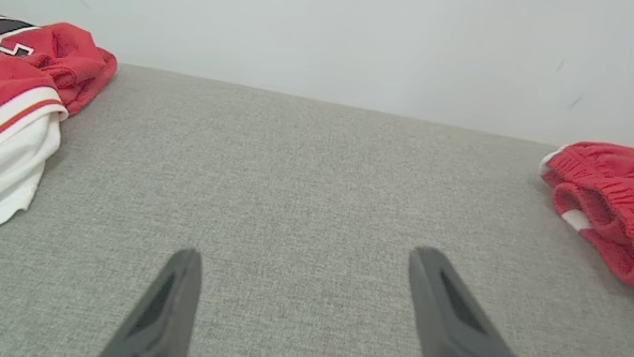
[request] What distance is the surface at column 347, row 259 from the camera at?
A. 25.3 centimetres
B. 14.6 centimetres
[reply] A. 25.3 centimetres
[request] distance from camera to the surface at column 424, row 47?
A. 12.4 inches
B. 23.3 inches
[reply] B. 23.3 inches
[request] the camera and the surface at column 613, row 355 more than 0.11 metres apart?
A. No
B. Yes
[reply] B. Yes
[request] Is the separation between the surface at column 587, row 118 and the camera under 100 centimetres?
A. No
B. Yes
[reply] B. Yes
